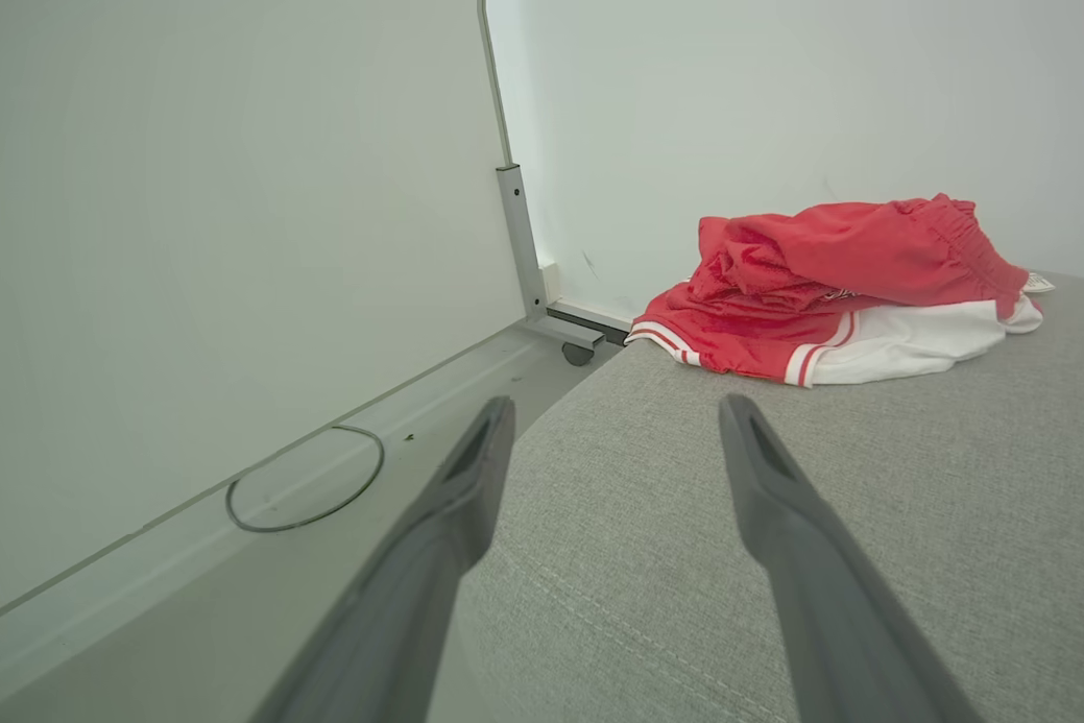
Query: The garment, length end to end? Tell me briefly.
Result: About 284 millimeters.
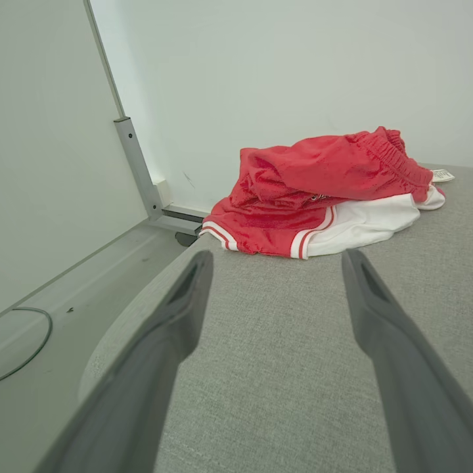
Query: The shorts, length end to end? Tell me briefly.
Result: About 267 millimeters.
